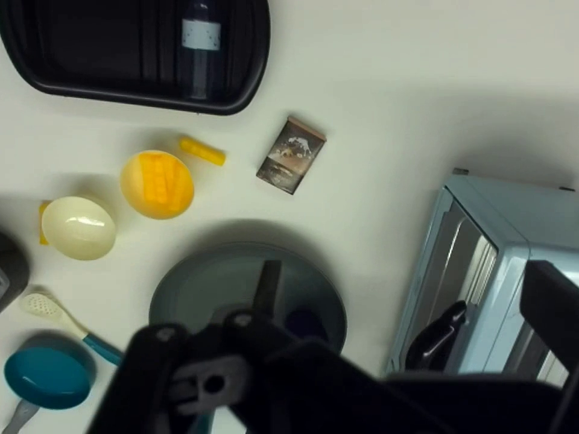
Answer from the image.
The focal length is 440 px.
Pushed sideways the long way to the frame's border, which border does the empty cream bowl at (x=78, y=228) hit, left or right?
right
If the image were rotated by four quarter turns, would the empty cream bowl at (x=78, y=228) sit on the right or left?
left
